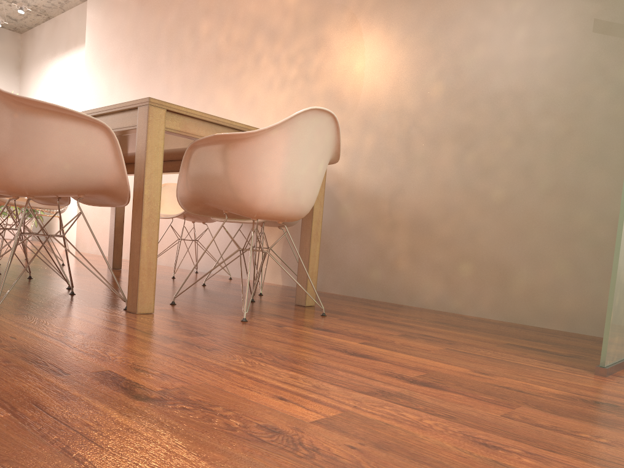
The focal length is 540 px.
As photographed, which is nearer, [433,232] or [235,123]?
[235,123]

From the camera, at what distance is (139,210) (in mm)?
2065

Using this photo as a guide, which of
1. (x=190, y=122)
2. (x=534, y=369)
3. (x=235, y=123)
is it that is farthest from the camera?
(x=235, y=123)

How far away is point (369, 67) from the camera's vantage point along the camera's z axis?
11.7 feet

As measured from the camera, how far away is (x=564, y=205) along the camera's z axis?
106 inches

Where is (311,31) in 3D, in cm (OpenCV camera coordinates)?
(0, -140, 393)

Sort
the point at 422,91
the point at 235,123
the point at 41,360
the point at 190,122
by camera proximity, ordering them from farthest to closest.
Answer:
the point at 422,91
the point at 235,123
the point at 190,122
the point at 41,360

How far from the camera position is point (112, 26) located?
5.85 m

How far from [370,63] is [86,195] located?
2.10 m

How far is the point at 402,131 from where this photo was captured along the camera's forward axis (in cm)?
336

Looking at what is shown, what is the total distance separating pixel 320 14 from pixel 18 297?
273 cm

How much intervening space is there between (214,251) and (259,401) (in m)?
3.52

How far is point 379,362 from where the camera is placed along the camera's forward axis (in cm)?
154

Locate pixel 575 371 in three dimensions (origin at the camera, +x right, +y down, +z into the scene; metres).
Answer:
(0.82, 0.43, 1.66)

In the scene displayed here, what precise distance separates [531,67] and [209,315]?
205 cm

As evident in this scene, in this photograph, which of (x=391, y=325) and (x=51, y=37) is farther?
(x=51, y=37)

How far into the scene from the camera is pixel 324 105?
12.5 ft

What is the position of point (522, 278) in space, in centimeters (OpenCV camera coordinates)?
(109, 23, 280)

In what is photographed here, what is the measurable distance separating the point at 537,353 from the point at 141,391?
4.70ft

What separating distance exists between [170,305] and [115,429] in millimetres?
1534

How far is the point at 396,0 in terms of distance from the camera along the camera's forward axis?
346 cm

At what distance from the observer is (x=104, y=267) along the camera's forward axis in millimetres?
4228
